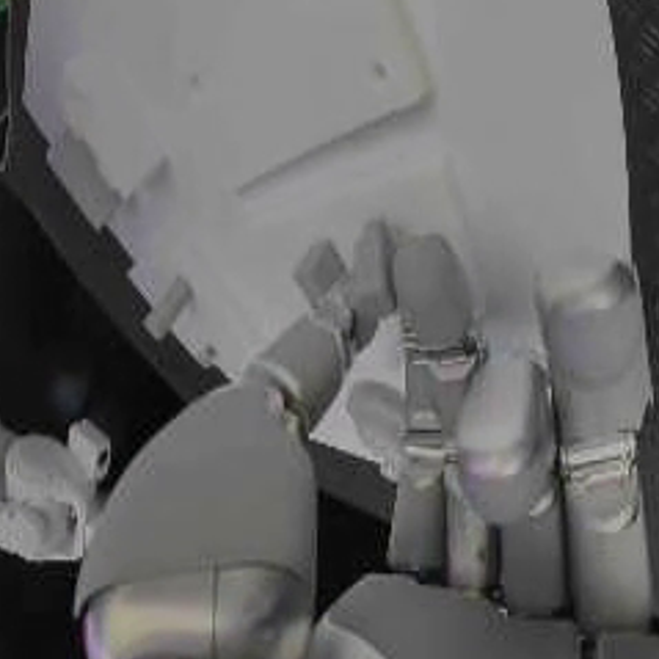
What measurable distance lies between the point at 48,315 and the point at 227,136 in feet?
2.73

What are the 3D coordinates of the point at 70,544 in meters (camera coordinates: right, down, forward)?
(-0.306, 0.188, 0.347)

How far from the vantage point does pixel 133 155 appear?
182 millimetres

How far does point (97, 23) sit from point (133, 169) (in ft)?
0.21

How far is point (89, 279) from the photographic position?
1.790 feet

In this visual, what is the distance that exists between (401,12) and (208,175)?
0.13 m

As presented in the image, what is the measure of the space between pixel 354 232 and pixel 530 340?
0.08 meters

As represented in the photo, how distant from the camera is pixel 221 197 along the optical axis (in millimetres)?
189

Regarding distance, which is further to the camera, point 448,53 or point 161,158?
point 161,158

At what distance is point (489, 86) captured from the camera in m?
0.09

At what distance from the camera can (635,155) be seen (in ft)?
0.25

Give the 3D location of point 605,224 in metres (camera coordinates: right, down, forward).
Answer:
(0.079, -0.026, 0.088)

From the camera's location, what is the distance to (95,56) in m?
0.15

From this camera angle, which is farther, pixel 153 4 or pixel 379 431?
pixel 379 431

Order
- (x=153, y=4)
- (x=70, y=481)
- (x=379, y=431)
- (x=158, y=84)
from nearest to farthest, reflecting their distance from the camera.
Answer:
(x=153, y=4), (x=158, y=84), (x=379, y=431), (x=70, y=481)

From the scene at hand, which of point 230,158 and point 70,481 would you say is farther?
point 70,481

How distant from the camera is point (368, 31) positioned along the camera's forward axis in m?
0.09

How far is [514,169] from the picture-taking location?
9.7 centimetres

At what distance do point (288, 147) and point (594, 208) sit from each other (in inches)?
4.11

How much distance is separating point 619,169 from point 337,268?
0.11 m

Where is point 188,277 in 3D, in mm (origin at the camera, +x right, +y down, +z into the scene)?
(-99, -30, 253)

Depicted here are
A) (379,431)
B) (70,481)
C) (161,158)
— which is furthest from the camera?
(70,481)

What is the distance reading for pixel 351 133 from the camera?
0.408ft
